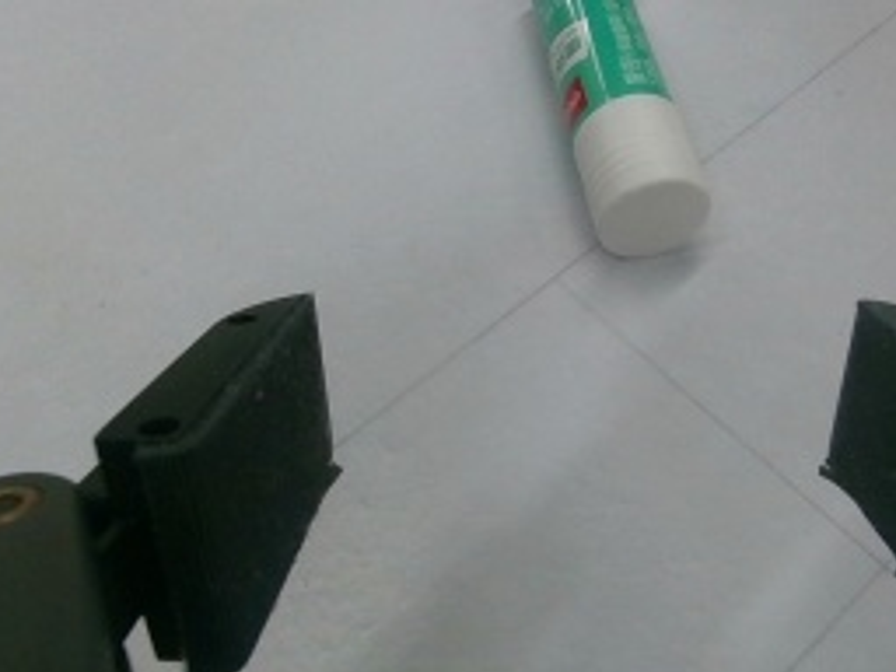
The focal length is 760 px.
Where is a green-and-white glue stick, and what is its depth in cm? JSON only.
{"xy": [621, 106], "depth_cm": 16.5}
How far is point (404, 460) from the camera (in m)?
0.16
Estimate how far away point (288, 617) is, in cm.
14.5
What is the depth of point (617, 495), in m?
0.15
